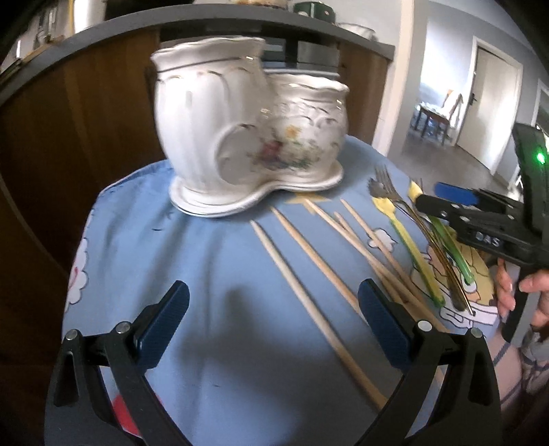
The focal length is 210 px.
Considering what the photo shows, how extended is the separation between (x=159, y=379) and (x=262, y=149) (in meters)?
0.178

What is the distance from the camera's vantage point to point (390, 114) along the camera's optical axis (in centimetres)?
86.9

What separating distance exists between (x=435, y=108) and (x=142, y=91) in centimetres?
356.5

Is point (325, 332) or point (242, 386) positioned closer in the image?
point (242, 386)

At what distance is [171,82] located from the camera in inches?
4.06

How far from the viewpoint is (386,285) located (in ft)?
0.483

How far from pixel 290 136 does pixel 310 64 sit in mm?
580

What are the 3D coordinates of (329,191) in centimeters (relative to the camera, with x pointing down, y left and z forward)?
(-3.7, -6.5, 23.0)

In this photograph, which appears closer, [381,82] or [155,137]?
[155,137]

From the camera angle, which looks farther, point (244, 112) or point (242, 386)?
point (244, 112)

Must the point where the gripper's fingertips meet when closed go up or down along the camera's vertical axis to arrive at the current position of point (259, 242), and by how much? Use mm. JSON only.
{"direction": "up", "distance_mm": 20}

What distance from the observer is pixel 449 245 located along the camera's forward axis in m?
0.176

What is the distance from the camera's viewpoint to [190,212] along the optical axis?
0.171 m

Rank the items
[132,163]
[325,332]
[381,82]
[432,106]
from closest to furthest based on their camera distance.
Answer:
1. [325,332]
2. [132,163]
3. [381,82]
4. [432,106]

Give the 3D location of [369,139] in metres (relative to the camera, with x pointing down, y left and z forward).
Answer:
(-0.474, -0.546, 1.020)

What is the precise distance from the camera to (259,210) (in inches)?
7.97

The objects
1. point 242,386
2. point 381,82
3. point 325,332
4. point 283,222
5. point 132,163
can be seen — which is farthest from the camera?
point 381,82

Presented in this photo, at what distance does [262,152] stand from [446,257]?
0.698 ft

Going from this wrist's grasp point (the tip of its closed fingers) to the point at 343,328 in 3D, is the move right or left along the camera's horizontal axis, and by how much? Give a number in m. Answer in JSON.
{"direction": "right", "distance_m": 0.049}

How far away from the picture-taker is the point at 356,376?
0.325 ft

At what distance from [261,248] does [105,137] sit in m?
0.439

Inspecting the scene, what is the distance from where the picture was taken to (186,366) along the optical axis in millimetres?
100

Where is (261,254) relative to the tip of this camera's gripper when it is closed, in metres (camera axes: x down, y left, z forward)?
(-0.011, 0.008, 0.036)

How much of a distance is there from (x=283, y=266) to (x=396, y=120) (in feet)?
3.674

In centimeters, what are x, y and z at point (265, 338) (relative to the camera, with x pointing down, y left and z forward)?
(7.1, 0.4, 11.9)

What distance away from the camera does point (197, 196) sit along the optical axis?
0.179 m

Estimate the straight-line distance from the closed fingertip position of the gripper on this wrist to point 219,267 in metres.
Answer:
0.047
